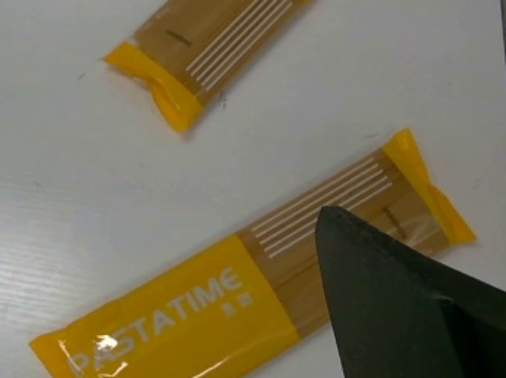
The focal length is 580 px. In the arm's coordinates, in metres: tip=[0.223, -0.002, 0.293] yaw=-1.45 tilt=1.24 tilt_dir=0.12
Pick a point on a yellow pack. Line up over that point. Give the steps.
Yellow pack: pixel (144, 359)
Spot straight below the gripper: (170, 308)
Offset right in the picture ≈ -0.017 m
Offset up in the picture ≈ -0.032 m
Picture right, in the arm's axes = (cos(yaw), sin(yaw)) = (cos(-1.45), sin(-1.45)) = (0.121, -0.993)
Picture up, in the arm's axes = (-sin(yaw), cos(yaw)) = (0.993, 0.121)
Move = offset right × picture right + offset up × picture up = -0.017 × (0.121, -0.993) + (-0.032) × (0.993, 0.121) = (-0.034, 0.013) m
New position = tip + move = (0.223, -0.002) + (-0.034, 0.013) = (0.189, 0.011) m
Distance to move = √((-0.034)² + 0.013²) = 0.036 m
Lined up to begin with (within 0.02 m)? 0.036 ≥ 0.02, so no
